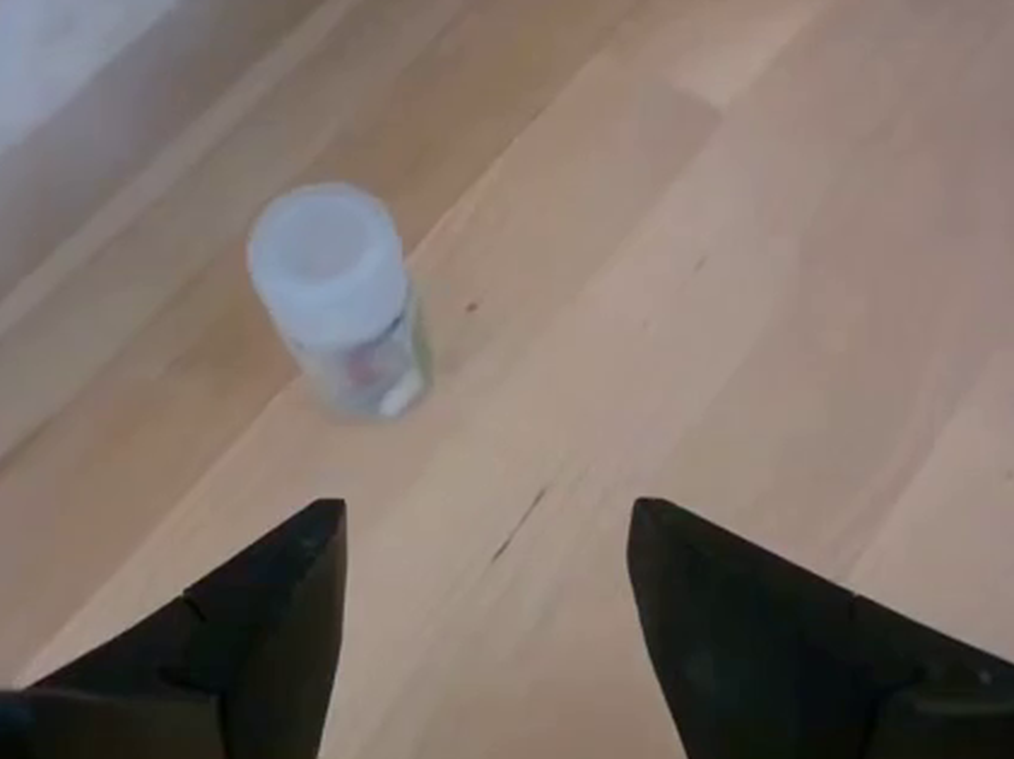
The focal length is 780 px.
Question: How wide does the white bottle at x=323, y=246 measure?
(A) 21 millimetres
(B) 31 millimetres
(C) 46 millimetres
Answer: (B)

Question: Guess how far the white bottle at x=323, y=246 is from the lens.
(A) 342 millimetres
(B) 166 millimetres
(C) 1457 millimetres
(D) 706 millimetres
Answer: (B)

